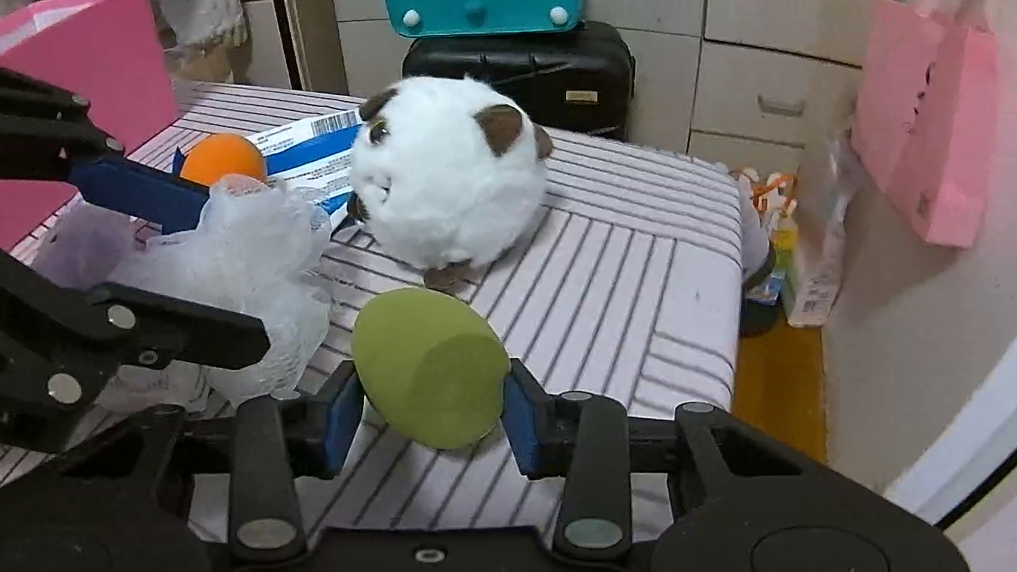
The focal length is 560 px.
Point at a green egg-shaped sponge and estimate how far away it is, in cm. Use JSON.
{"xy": [431, 366], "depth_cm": 13.5}
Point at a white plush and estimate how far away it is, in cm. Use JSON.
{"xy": [439, 199], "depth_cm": 18.4}
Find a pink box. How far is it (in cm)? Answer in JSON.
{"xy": [93, 44], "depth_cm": 28.2}
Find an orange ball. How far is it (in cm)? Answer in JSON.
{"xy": [216, 155], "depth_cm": 22.1}
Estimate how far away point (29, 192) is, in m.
0.268
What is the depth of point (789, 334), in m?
0.942
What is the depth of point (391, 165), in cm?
18.5
